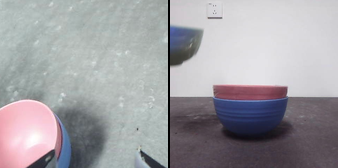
Operator: Which way to the red bowl at (9, 144) from the tool tip, left or right?
Robot: Left.
